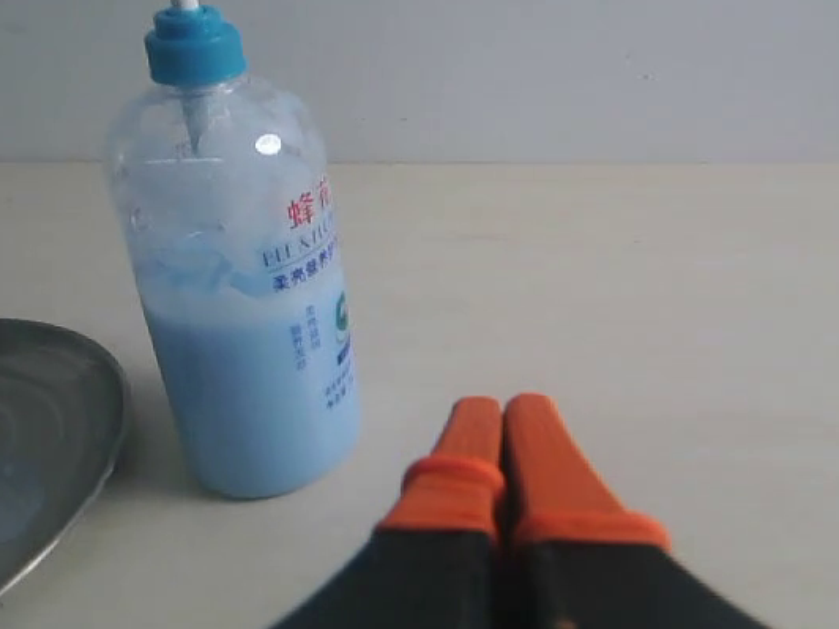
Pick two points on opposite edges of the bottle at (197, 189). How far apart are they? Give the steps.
Physical span ~ 8.4 cm
Endpoints: (115, 207), (325, 163)
Apparent span = sqrt((325 - 115)**2 + (207 - 163)**2) = 215 px
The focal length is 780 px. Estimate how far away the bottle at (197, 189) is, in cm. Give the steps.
Depth = focal length * physical span / apparent span = 780 * 8.4 / 215 = 30.5 cm
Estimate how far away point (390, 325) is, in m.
0.493
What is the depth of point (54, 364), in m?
0.453
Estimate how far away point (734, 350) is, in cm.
46.3
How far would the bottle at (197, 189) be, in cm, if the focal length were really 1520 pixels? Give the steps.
Depth = focal length * physical span / apparent span = 1520 * 8.4 / 215 = 59.4 cm
